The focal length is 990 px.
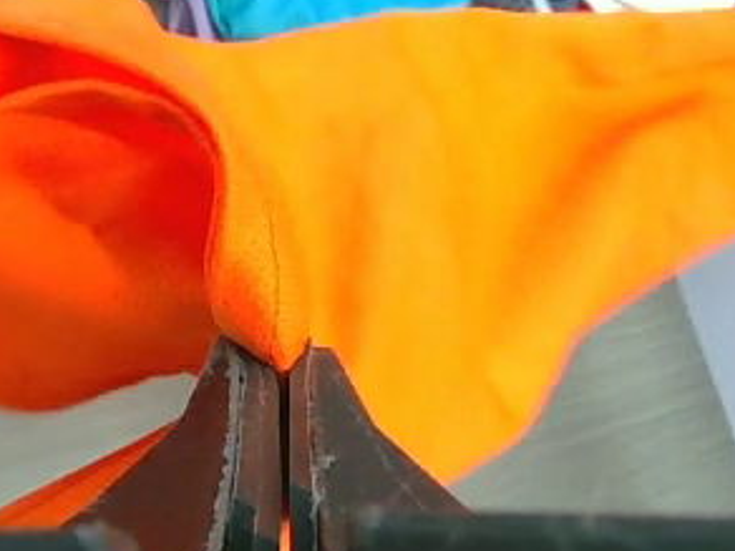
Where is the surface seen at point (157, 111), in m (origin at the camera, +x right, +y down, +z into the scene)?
(-0.034, -0.026, 0.155)

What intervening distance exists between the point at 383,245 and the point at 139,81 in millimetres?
71

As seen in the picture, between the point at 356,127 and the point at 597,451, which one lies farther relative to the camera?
the point at 597,451

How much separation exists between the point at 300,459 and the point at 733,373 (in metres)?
0.907

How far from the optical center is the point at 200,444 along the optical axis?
95mm

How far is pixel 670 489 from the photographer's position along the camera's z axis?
815 mm

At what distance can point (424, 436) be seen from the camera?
204 millimetres

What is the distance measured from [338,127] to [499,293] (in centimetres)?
5.4

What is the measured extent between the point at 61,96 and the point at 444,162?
0.323 feet

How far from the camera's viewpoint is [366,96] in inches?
8.71

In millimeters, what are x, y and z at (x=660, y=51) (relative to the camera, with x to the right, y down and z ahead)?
(83, -64, 284)

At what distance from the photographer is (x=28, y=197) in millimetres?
163

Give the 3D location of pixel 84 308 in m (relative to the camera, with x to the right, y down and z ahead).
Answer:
(-0.048, 0.006, 0.166)

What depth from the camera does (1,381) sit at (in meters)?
0.172

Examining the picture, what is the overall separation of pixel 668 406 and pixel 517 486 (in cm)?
20.3

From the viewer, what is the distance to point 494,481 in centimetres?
70.2

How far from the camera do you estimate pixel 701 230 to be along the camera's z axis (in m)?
0.280

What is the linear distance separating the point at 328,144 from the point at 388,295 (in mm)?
35

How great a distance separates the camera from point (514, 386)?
8.90 inches

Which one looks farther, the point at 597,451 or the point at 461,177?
the point at 597,451
